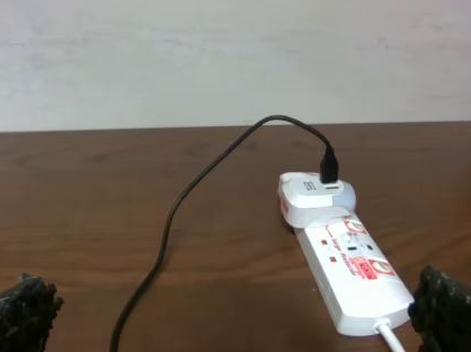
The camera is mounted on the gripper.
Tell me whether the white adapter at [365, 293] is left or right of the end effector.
right

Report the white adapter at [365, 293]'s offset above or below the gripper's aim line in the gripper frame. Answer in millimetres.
down: 127

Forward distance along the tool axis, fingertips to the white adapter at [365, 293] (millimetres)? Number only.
145

